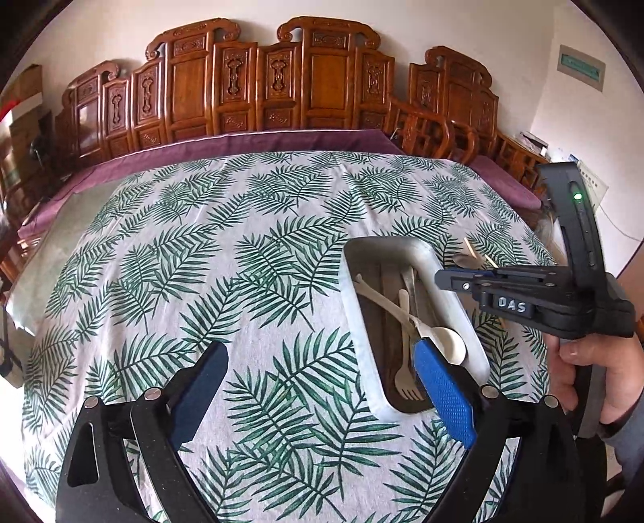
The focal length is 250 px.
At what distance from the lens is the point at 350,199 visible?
45.7 centimetres

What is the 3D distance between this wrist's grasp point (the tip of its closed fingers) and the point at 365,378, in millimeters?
125

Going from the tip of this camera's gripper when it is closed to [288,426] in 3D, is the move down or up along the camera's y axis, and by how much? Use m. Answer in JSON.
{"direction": "down", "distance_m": 0.110}

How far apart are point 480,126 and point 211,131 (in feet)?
5.252

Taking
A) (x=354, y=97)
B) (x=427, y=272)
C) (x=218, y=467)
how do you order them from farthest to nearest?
(x=354, y=97) → (x=427, y=272) → (x=218, y=467)

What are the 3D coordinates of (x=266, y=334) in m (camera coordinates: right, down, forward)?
(-0.061, 0.067, 0.265)

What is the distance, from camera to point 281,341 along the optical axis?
0.261 metres

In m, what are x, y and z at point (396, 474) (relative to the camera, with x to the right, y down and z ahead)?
(0.071, 0.192, 0.171)

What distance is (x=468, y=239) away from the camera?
0.415 meters

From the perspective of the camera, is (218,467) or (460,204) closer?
(218,467)

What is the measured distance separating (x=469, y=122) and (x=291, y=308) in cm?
161.3

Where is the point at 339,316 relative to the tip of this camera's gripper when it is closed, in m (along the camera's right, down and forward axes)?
(0.021, 0.015, 0.158)

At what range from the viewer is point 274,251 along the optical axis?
345mm

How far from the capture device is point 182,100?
86.9 centimetres

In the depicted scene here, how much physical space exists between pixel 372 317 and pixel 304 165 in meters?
0.406

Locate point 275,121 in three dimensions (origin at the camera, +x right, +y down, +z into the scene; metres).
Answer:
(-0.227, -0.758, 1.052)

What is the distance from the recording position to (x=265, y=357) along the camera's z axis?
0.247m

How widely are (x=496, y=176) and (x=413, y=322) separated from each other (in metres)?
1.176

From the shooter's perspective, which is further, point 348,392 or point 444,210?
point 444,210

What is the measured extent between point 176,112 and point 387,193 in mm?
1163

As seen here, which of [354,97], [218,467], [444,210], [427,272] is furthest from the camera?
[354,97]

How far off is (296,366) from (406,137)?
1082 mm

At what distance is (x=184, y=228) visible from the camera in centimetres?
37.1

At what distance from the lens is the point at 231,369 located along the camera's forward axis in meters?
0.233

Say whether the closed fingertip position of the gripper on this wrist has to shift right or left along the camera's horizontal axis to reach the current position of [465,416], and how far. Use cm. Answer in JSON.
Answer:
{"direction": "right", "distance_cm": 5.1}

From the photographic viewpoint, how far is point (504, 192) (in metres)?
0.853

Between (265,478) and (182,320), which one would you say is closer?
(265,478)
